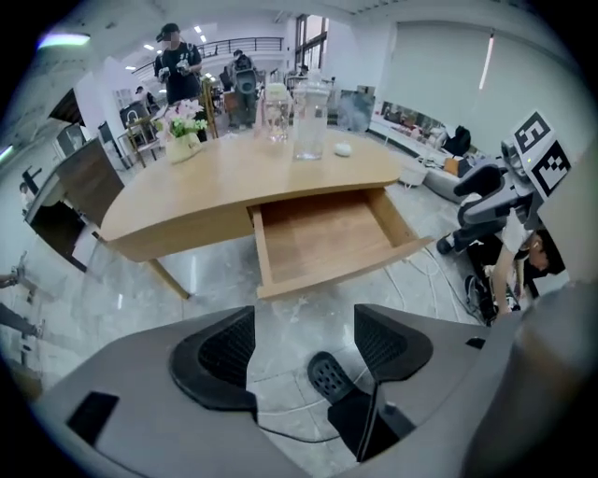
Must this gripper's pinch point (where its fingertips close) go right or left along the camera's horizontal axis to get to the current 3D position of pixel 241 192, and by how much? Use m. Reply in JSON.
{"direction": "left", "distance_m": 0.121}

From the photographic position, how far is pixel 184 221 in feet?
0.708

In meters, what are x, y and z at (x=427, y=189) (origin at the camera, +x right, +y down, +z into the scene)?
(1.345, -0.515, 1.192)

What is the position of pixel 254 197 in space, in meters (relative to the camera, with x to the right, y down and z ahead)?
(-0.084, -0.070, 0.234)

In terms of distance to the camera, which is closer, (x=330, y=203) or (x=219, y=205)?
(x=219, y=205)

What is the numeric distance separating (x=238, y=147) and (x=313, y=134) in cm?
27.0

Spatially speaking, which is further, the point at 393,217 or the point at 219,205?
the point at 393,217

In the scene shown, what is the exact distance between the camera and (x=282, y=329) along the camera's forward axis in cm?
48.7

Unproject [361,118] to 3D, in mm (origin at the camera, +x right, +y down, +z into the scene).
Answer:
(1153, -2369, 2185)

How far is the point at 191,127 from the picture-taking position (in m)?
0.303

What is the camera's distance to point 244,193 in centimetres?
24.1

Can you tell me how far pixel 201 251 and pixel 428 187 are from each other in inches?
83.05

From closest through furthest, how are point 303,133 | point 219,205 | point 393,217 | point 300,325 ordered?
1. point 219,205
2. point 303,133
3. point 393,217
4. point 300,325

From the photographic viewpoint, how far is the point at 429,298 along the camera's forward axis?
0.552m

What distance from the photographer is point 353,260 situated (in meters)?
0.305

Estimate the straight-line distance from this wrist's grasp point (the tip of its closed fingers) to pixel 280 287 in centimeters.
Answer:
8.6

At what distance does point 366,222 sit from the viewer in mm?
364

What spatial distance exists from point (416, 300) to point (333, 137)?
0.829 m

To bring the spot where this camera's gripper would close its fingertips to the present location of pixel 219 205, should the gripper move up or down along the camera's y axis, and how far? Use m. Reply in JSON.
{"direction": "up", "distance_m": 0.108}

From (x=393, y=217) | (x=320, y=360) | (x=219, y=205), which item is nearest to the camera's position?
(x=219, y=205)

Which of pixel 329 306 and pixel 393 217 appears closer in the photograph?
pixel 393 217

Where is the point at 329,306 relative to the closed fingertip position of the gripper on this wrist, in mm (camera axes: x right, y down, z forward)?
(102, 233, 435)

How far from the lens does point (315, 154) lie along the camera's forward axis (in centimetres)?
32.0

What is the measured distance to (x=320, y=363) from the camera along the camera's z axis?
37.4 centimetres

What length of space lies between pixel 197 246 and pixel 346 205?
413 millimetres

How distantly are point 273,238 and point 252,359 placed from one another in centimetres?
47.4

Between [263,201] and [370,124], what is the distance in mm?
3458
